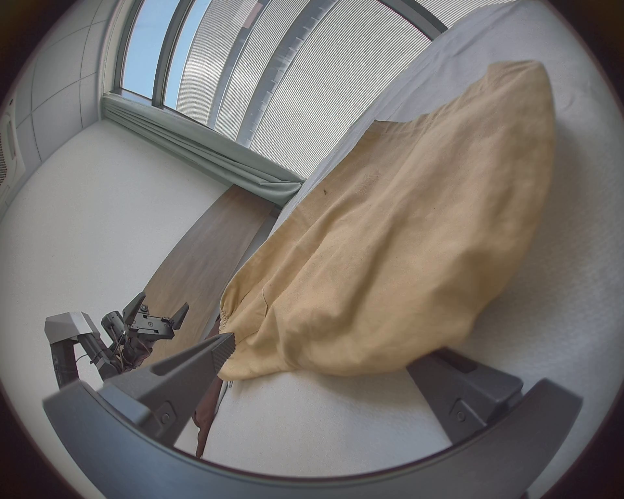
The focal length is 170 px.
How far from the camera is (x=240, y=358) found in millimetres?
195

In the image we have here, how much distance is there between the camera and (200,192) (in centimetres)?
109.4

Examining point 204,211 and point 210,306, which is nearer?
point 210,306

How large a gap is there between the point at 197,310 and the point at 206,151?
42.53 inches

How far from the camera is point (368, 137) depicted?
18.6cm

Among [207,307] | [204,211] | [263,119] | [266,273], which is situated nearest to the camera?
[266,273]

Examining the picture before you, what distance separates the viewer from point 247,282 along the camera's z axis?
0.308 metres

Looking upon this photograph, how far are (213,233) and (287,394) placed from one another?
3.591 ft

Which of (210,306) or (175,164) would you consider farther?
(175,164)

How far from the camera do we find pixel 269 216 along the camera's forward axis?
1279mm

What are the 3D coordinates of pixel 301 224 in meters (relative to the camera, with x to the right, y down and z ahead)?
(-0.014, -0.038, 0.243)

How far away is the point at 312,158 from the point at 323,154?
0.256 feet

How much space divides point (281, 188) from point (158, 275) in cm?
95.8

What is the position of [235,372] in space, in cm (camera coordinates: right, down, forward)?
(-10.3, 16.6, 18.6)

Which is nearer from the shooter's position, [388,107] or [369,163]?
[369,163]

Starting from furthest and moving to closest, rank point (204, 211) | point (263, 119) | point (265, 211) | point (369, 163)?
point (265, 211) → point (204, 211) → point (263, 119) → point (369, 163)

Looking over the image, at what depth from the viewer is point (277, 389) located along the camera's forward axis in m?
0.134

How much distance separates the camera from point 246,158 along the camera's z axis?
1066mm

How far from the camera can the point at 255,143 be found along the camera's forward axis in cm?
104.6

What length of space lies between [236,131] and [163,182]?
26.46 inches

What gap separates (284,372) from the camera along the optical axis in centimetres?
14.0

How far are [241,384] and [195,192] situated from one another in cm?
131.9

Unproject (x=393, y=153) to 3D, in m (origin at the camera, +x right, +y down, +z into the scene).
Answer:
(0.087, -0.102, 0.152)
